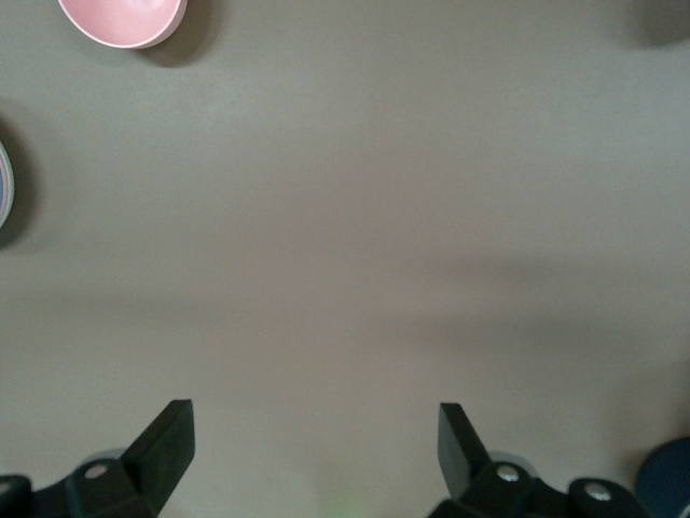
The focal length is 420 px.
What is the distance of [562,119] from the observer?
0.477 metres

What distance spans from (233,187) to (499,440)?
0.495 metres

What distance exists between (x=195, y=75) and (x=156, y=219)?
0.183 metres

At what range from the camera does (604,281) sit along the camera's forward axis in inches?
20.40

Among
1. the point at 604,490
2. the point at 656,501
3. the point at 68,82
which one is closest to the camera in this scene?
the point at 604,490

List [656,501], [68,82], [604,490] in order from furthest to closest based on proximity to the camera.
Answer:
[656,501] → [68,82] → [604,490]

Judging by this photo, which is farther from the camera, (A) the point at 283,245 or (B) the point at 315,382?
(B) the point at 315,382

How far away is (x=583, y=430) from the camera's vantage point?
1.863ft

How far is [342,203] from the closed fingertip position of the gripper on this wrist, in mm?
369

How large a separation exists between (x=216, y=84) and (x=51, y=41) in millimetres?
200

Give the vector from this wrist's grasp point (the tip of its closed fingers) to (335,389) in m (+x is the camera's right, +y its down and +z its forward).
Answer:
(-0.006, 0.116, 0.408)

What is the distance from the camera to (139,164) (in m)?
0.513

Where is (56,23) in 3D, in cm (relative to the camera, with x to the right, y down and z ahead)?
(-33.8, -27.5, 48.0)

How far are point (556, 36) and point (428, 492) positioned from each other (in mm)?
616

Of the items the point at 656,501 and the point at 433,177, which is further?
the point at 656,501

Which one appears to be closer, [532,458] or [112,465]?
[112,465]

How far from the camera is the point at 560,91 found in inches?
18.52

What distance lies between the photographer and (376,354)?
55.6cm

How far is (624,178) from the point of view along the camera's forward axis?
48.9 centimetres

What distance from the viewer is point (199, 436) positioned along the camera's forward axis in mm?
602

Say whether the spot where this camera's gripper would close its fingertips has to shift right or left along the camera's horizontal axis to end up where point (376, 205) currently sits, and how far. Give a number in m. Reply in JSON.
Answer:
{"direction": "right", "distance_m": 0.046}

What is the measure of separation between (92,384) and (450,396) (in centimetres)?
50.4

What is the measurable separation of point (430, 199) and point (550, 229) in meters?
0.151

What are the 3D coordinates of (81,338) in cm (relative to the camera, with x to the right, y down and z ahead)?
(-37.0, 10.8, 57.4)

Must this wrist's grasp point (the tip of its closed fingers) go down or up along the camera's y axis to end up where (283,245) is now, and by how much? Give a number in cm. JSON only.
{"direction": "up", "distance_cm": 7.9}

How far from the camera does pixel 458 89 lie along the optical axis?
475mm

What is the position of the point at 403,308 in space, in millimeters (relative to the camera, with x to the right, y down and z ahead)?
(72, 61, 538)
